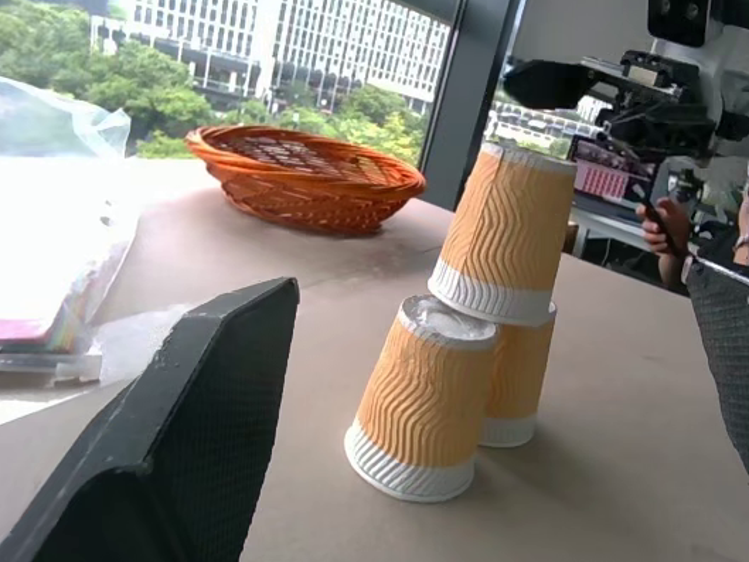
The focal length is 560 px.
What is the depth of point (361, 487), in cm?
25.4
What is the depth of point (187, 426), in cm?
6.3
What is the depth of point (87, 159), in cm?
48.6
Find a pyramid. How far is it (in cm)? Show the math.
Pixel: (467, 324)
Edges: (412, 501), (555, 158)
Size in pixels = √((555 − 412)² + (501 − 158)²) = 372 px
True size ≈ 18.1 cm
Distance from the camera = focal length × true size / size in pixels = 560 × 18.1 / 372 = 27.2 cm
